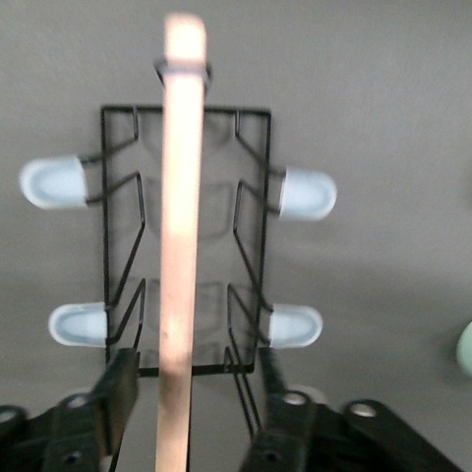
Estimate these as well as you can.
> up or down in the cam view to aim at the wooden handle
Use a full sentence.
Aiming the end effector at the wooden handle requires, in the camera image, a move up.
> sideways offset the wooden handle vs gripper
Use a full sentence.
Relative to the jaws, the side-to-side position of the wooden handle is 0.3 centimetres to the left.
